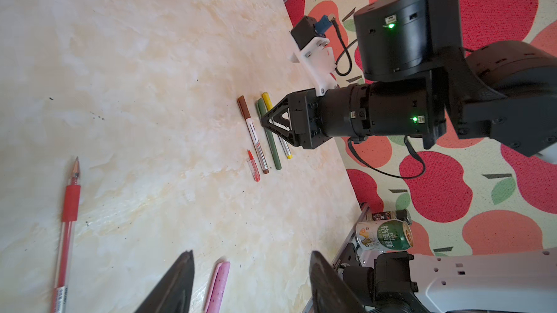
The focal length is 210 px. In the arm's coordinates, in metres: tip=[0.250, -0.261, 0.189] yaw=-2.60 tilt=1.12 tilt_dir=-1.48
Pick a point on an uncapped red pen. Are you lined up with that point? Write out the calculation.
Uncapped red pen: at (66, 239)
Where the gripper would land if lowered vertically: (129, 260)
Gap right in the image ≈ -0.056 m
Gap up in the image ≈ 0.015 m
Image right, in the arm's axes = (cos(yaw), sin(yaw)) = (cos(-2.60), sin(-2.60)) = (-0.857, -0.516)
Image up, in the arm's axes = (-sin(yaw), cos(yaw)) = (0.516, -0.857)
Move = gap right × image right + gap up × image up = -0.056 × (-0.857, -0.516) + 0.015 × (0.516, -0.857) = (0.056, 0.016) m
Goal = tip + move = (0.250, -0.261) + (0.056, 0.016) = (0.306, -0.245) m
Distance to move = √(0.056² + 0.016²) = 0.058 m
Lined up (within 0.02 m)? 0.058 ≥ 0.02, so no
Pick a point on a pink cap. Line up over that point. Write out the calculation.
Pink cap: at (218, 289)
Where the gripper would land if lowered vertically: (129, 260)
Gap right in the image ≈ 0.103 m
Gap up in the image ≈ -0.030 m
Image right, in the arm's axes = (cos(yaw), sin(yaw)) = (cos(-2.60), sin(-2.60)) = (-0.857, -0.516)
Image up, in the arm's axes = (-sin(yaw), cos(yaw)) = (0.516, -0.857)
Move = gap right × image right + gap up × image up = 0.103 × (-0.857, -0.516) + (-0.030) × (0.516, -0.857) = (-0.104, -0.027) m
Goal = tip + move = (0.250, -0.261) + (-0.104, -0.027) = (0.146, -0.288) m
Distance to move = √((-0.104)² + (-0.027)²) = 0.107 m
Lined up before moving (within 0.02 m)? 0.107 ≥ 0.02, so no
